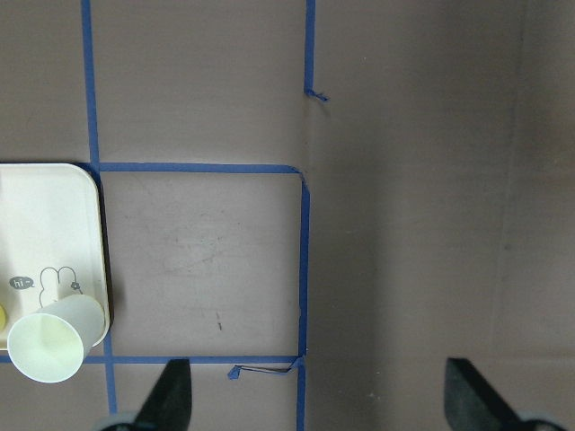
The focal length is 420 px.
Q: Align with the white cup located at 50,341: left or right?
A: I'm going with left.
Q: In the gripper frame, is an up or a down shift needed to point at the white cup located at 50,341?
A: Shift down.
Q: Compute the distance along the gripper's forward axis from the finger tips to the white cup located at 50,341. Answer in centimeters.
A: The white cup located at 50,341: 30.3 cm.
